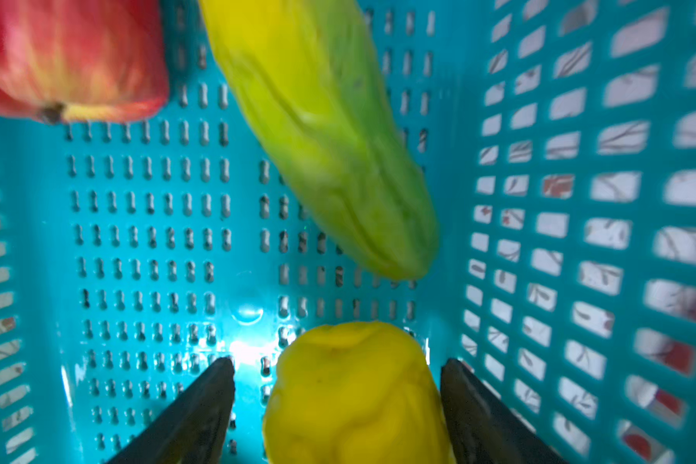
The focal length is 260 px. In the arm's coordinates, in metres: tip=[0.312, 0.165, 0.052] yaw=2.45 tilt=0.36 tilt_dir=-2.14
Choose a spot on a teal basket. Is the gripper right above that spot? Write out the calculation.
Teal basket: at (154, 260)
Where the gripper would land: (335, 374)
Gap right in the picture ~ -0.092 m
Gap up in the picture ~ 0.031 m
Picture right, in the arm's axes = (cos(yaw), sin(yaw)) = (cos(2.45), sin(2.45)) = (-0.770, 0.638)
Picture up, in the arm's axes = (-sin(yaw), cos(yaw)) = (-0.638, -0.770)
Move = gap right * picture right + gap up * picture up = -0.092 * (-0.770, 0.638) + 0.031 * (-0.638, -0.770) = (0.051, -0.083) m
New position = tip + move = (0.312, 0.165) + (0.051, -0.083) = (0.363, 0.082) m
Distance to move = sqrt(0.051**2 + (-0.083)**2) = 0.097 m
Lined up (within 0.02 m)? 0.097 >= 0.02, so no
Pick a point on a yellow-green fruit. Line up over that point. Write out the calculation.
Yellow-green fruit: at (365, 422)
Where the gripper would land: (335, 374)
Gap right in the picture ~ 0.010 m
Gap up in the picture ~ -0.003 m
Picture right, in the arm's axes = (cos(yaw), sin(yaw)) = (cos(2.45), sin(2.45)) = (-0.770, 0.638)
Picture up, in the arm's axes = (-sin(yaw), cos(yaw)) = (-0.638, -0.770)
Move = gap right * picture right + gap up * picture up = 0.010 * (-0.770, 0.638) + (-0.003) * (-0.638, -0.770) = (-0.006, 0.009) m
New position = tip + move = (0.312, 0.165) + (-0.006, 0.009) = (0.306, 0.174) m
Distance to move = sqrt((-0.006)**2 + 0.009**2) = 0.011 m
Already lined up (within 0.02 m)? 0.011 < 0.02, so yes
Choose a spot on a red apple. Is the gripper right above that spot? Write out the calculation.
Red apple: at (66, 60)
Where the gripper would land: (335, 374)
Gap right in the picture ~ -0.070 m
Gap up in the picture ~ 0.094 m
Picture right, in the arm's axes = (cos(yaw), sin(yaw)) = (cos(2.45), sin(2.45)) = (-0.770, 0.638)
Picture up, in the arm's axes = (-sin(yaw), cos(yaw)) = (-0.638, -0.770)
Move = gap right * picture right + gap up * picture up = -0.070 * (-0.770, 0.638) + 0.094 * (-0.638, -0.770) = (-0.006, -0.117) m
New position = tip + move = (0.312, 0.165) + (-0.006, -0.117) = (0.306, 0.048) m
Distance to move = sqrt((-0.006)**2 + (-0.117)**2) = 0.117 m
Lined up (within 0.02 m)? 0.117 >= 0.02, so no
